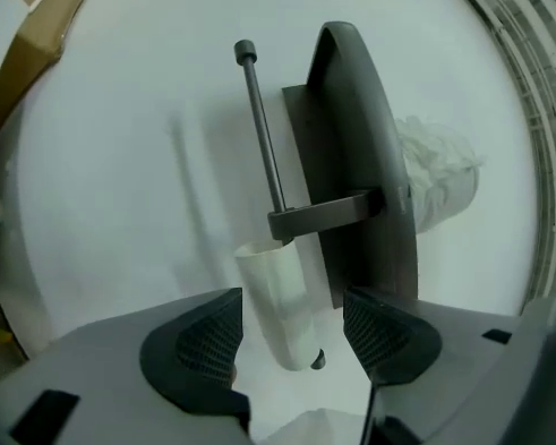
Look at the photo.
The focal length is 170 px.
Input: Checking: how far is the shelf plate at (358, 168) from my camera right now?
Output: Approx. 132 mm
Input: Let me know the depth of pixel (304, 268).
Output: Approx. 201 mm
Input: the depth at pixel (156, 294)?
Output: Approx. 188 mm
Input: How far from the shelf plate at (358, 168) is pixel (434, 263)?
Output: Approx. 241 mm
